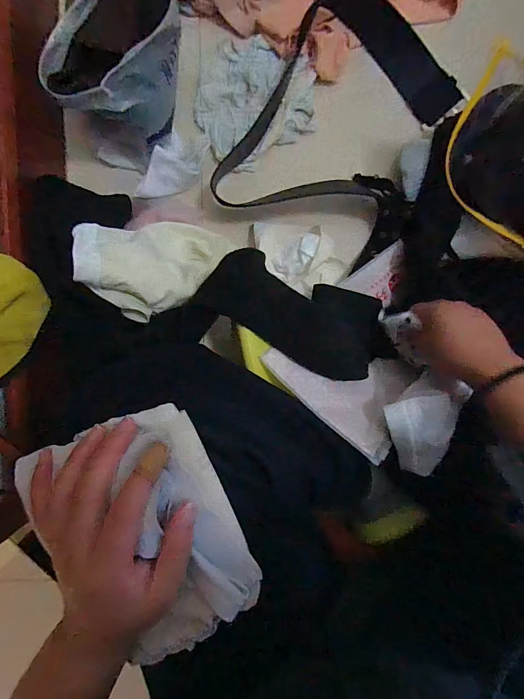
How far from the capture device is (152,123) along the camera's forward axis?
400 millimetres

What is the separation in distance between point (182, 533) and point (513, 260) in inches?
16.95

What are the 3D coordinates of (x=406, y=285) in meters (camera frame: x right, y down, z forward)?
(0.179, -0.079, 0.427)

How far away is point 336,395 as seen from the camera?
0.384 m

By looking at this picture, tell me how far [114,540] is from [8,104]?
0.440 meters

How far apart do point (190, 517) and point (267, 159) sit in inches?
17.03

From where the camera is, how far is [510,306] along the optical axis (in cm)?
40.0

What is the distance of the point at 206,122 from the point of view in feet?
1.477

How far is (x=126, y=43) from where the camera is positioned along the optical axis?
34.7 centimetres

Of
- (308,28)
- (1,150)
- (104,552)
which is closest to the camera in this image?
(104,552)

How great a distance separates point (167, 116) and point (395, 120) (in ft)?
0.960

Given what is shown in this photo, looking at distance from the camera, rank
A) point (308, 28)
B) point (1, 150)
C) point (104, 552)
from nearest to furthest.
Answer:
point (104, 552)
point (1, 150)
point (308, 28)

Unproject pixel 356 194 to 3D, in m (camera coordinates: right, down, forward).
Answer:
(0.127, -0.209, 0.464)

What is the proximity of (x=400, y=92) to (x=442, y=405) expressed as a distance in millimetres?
418

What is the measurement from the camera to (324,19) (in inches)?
16.98

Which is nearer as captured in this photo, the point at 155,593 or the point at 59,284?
the point at 155,593

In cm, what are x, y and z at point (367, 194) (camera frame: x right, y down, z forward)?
(14.0, -20.6, 46.0)

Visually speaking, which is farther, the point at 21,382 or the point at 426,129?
the point at 426,129

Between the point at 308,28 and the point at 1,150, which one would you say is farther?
the point at 308,28

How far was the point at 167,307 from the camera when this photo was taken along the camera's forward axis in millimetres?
402

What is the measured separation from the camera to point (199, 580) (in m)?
0.225

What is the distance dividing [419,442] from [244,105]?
0.459 metres

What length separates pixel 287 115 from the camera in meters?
0.440
